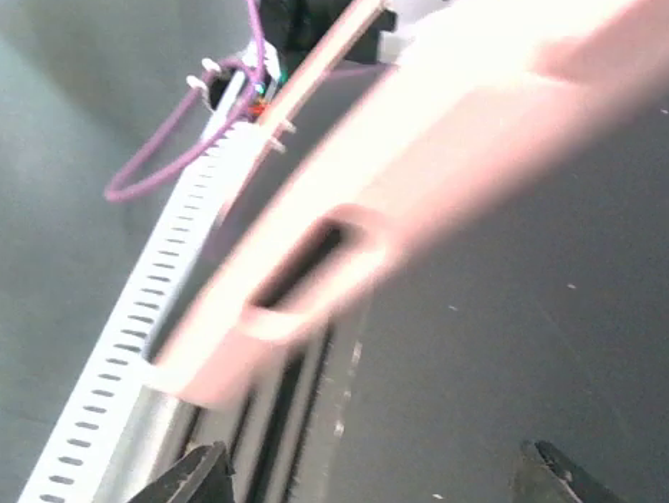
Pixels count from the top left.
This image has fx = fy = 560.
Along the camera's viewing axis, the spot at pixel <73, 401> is 0.359 m out.
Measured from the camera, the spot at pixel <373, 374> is 0.357 m away.
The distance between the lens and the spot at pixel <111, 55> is 0.566 m.
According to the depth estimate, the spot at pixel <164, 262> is 0.418 m from the camera.
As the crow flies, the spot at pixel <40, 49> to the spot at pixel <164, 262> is 0.315 m.
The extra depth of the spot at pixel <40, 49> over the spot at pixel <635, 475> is 0.270 m.
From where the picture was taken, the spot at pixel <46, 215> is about 0.451 m away.
